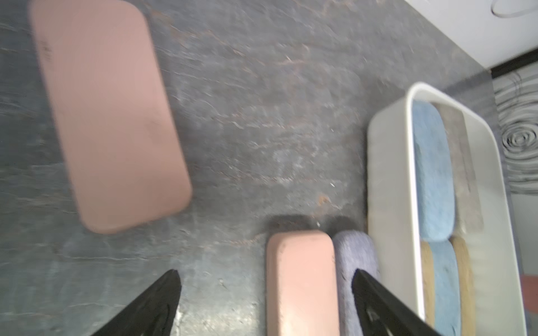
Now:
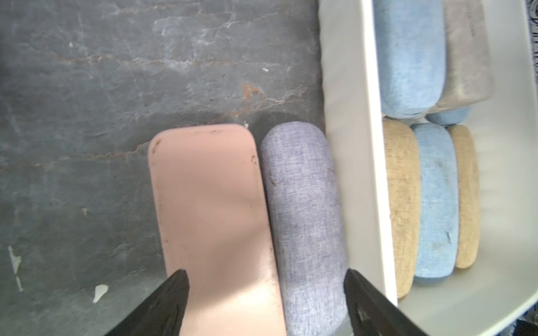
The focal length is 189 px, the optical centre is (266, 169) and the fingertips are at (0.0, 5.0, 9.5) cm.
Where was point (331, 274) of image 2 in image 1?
out of view
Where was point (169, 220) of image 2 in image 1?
[285, 301]
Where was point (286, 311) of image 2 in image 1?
out of view
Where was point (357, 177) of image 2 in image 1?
[399, 283]
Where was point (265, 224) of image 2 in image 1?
[336, 309]
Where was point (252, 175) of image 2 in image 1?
[332, 271]
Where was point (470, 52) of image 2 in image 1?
[468, 203]
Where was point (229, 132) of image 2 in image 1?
[321, 239]
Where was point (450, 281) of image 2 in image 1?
out of view
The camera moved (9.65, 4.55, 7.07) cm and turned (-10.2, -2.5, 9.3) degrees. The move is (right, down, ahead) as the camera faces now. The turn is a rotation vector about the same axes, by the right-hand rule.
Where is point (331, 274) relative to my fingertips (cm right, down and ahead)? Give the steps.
In image 1: out of view, so can't triangulate
Depth: about 14.0 cm
Right of the camera: about 4.8 cm
Down from the camera: about 7.3 cm
Offset = (right, down, depth) - fingertips = (4.8, 7.3, 14.0) - (0.0, 5.0, 9.5) = (4.8, 2.3, 4.5) cm
Between the fingers? no
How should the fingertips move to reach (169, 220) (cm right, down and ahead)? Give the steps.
In image 1: (285, 301)
Lens distortion: small
With the camera's turn undone = (285, 301) rotated by (10.2, 2.5, -9.3) degrees = (308, 252)
Shift in x = 308 - 169 = 139 px
Pixels from centre = 308 - 266 = 42 px
Depth = (focal length * move right - pixels from centre * move ahead) / shift = (189 * 9.65 - 42 * 7.07) / 139 = (1823.85 - 296.94) / 139 = 1526.91 / 139 = 11.0 cm
Right of the camera: about -5.8 cm
Down from the camera: about 2.7 cm
Offset = (right, down, depth) - fingertips = (-5.8, 2.7, 11.0) - (0.0, 5.0, 9.5) = (-5.8, -2.3, 1.5) cm
Between the fingers? no
